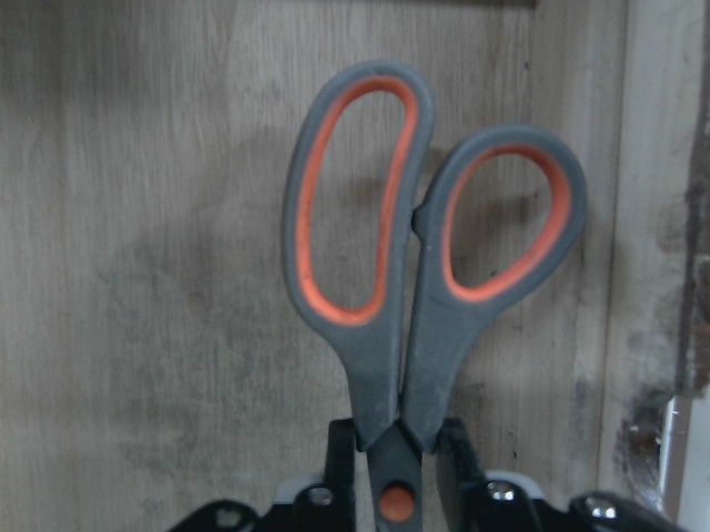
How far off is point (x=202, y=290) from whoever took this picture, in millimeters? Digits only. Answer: 173
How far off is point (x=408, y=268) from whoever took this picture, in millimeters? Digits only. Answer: 162
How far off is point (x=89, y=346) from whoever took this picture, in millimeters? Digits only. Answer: 172
